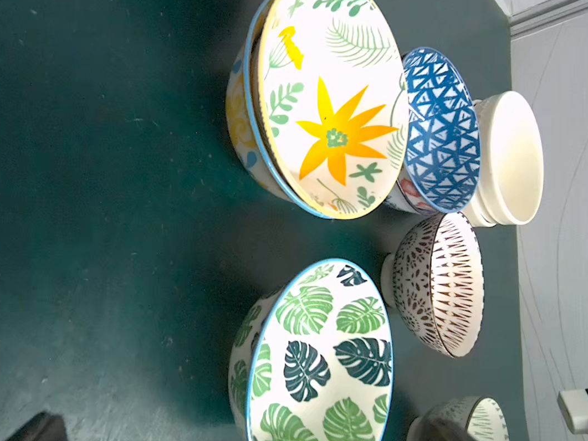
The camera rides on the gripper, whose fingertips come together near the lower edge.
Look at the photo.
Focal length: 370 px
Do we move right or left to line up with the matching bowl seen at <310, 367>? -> right
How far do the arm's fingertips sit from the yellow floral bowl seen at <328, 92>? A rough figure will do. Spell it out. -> two hundred three millimetres
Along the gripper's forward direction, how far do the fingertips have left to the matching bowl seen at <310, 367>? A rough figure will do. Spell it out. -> one hundred eighteen millimetres
